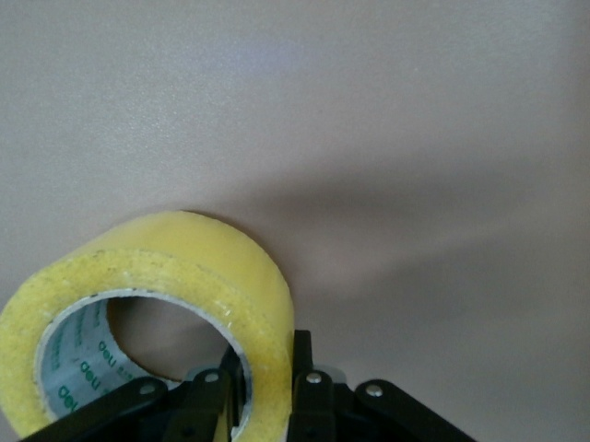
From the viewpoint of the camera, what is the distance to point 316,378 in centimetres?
11.7

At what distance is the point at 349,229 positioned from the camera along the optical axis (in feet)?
0.580

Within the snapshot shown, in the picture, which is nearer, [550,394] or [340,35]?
[340,35]

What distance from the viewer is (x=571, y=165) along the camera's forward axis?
0.174m

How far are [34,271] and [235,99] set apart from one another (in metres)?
0.131

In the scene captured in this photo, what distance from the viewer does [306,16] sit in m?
0.158

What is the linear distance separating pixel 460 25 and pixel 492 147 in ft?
0.191

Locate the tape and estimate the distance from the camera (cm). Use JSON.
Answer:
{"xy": [175, 262], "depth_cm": 11.8}

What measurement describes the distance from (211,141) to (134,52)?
5.2 cm

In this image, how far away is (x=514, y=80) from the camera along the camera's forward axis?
0.166m

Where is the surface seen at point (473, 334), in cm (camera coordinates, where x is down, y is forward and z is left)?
(6.0, 18.9, -9.4)

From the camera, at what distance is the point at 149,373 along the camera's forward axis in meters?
0.188

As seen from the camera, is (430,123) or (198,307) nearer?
(198,307)

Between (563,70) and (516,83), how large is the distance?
0.022 meters

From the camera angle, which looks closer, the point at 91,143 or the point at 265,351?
the point at 265,351

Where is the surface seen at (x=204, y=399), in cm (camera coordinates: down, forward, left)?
(5.3, 10.6, 2.8)

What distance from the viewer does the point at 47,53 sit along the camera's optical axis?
158mm

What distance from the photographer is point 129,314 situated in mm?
180
